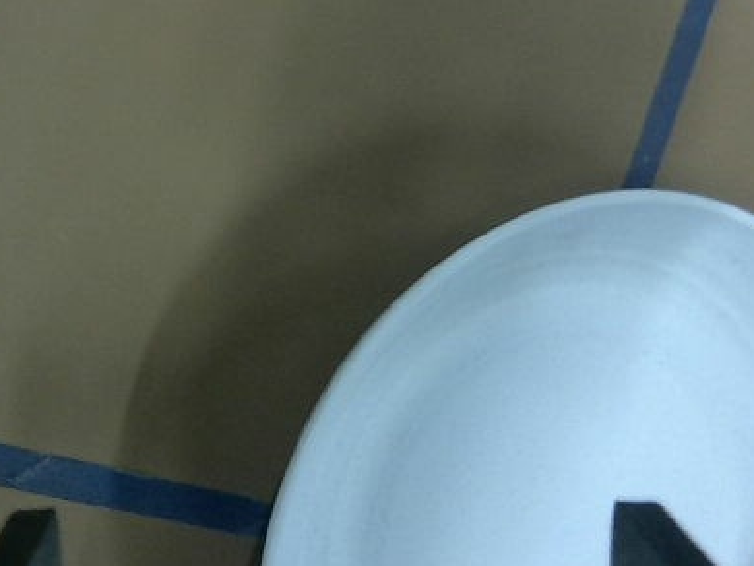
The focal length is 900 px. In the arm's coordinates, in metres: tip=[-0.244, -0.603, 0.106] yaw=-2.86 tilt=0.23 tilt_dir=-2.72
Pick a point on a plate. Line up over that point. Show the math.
Plate: at (584, 450)
Going straight down, the gripper lands at: (222, 376)
Offset right in the image ≈ 0.112 m
Offset up in the image ≈ -0.029 m
Image right, in the arm's axes = (cos(yaw), sin(yaw)) = (cos(-2.86), sin(-2.86)) = (-0.961, -0.278)
Image up, in the arm's axes = (-sin(yaw), cos(yaw)) = (0.278, -0.961)
Move = offset right × image right + offset up × image up = 0.112 × (-0.961, -0.278) + (-0.029) × (0.278, -0.961) = (-0.116, -0.003) m
New position = tip + move = (-0.244, -0.603) + (-0.116, -0.003) = (-0.360, -0.606) m
Length of the move = √((-0.116)² + (-0.003)²) = 0.116 m
Already lined up (within 0.02 m)? 0.116 ≥ 0.02, so no
